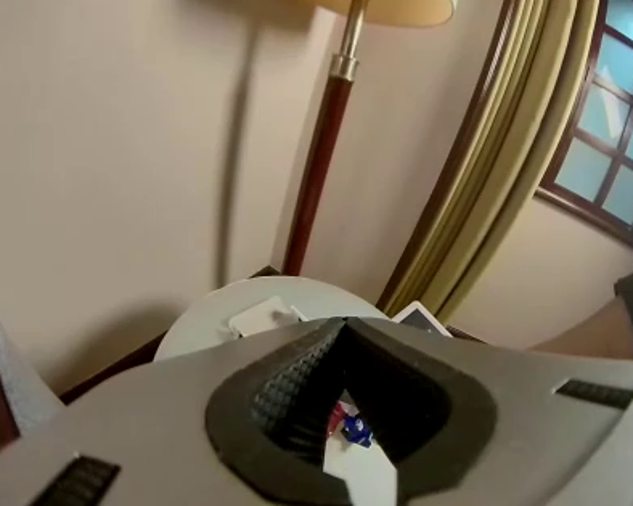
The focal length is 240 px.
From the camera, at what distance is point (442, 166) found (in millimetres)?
726

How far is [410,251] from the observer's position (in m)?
0.904

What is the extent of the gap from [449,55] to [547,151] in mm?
462

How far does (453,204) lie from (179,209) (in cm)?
91.8

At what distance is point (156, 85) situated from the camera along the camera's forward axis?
384 millimetres

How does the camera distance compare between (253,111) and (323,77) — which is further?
(323,77)

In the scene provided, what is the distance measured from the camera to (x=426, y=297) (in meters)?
0.990

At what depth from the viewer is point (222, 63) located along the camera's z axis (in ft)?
1.528

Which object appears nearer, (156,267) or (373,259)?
(156,267)

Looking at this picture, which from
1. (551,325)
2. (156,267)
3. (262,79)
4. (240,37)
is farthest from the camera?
(551,325)

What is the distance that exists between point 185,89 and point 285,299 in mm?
520

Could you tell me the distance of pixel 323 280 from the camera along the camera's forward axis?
3.951 ft

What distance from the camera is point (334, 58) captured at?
0.445 m

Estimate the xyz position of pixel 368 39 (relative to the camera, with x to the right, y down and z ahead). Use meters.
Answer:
(0.178, -0.768, 0.647)

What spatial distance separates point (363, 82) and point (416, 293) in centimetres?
91.3

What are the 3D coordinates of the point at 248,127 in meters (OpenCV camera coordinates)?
(-0.221, -0.379, 0.675)

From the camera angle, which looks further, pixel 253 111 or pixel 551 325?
pixel 551 325

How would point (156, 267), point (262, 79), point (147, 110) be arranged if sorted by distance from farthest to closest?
point (156, 267) → point (262, 79) → point (147, 110)

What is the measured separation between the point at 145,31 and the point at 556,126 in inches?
44.18

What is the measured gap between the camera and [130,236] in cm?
54.8

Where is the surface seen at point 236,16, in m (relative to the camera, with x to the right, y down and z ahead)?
(-0.213, -0.547, 0.399)

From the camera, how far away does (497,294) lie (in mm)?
1059

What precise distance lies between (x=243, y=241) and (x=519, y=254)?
4.116 feet
